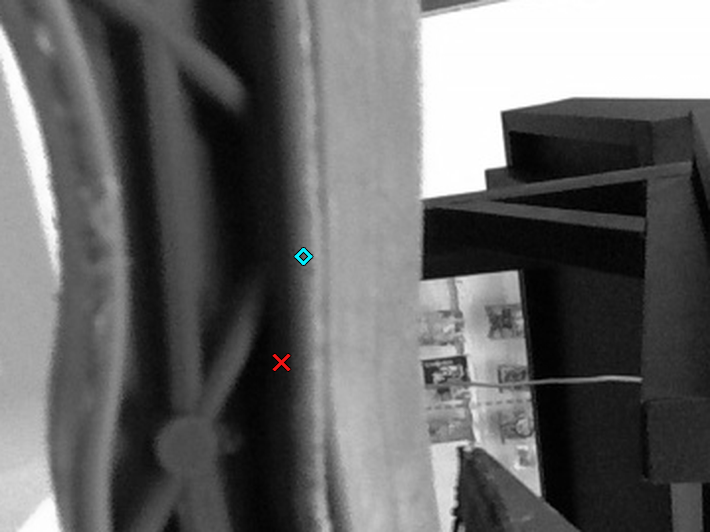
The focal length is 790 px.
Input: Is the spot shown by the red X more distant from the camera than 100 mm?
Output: no
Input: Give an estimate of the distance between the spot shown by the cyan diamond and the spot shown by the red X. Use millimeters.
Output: ~10 mm
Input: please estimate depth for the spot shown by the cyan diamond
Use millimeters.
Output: ~71 mm
